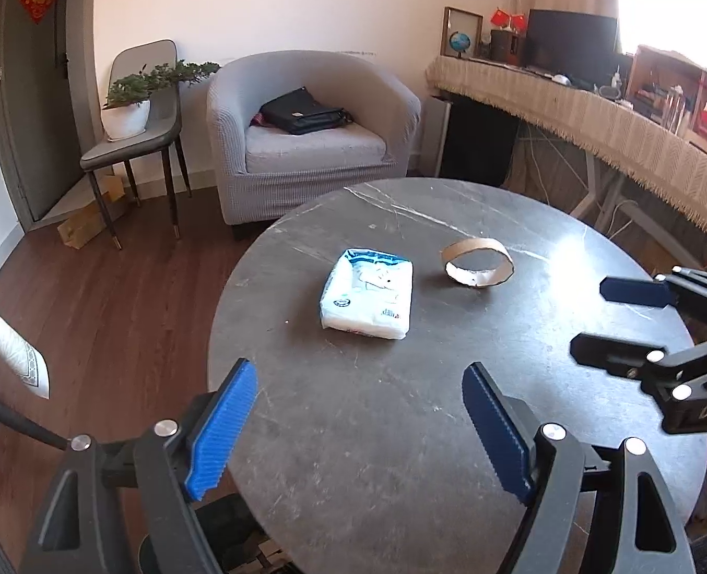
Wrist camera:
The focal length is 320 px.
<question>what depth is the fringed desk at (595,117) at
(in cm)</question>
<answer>From where the picture was taken, the fringed desk at (595,117) is about 64.8 centimetres away.</answer>
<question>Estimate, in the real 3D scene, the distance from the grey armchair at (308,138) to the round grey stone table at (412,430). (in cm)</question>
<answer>As the crow flies, the grey armchair at (308,138) to the round grey stone table at (412,430) is 104.8 centimetres.</answer>
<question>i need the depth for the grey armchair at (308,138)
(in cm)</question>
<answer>The estimated depth of the grey armchair at (308,138) from the camera is 101.0 centimetres.</answer>
